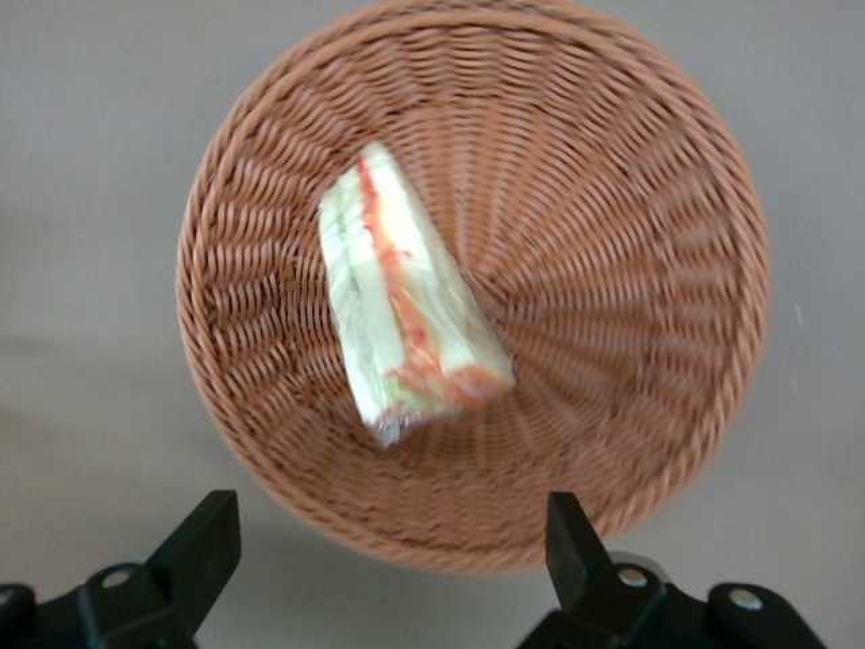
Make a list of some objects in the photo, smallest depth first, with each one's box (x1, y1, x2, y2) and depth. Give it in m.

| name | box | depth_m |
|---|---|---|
| wrapped sandwich | [319, 143, 515, 448] | 0.194 |
| brown wicker basket | [177, 0, 768, 571] | 0.288 |

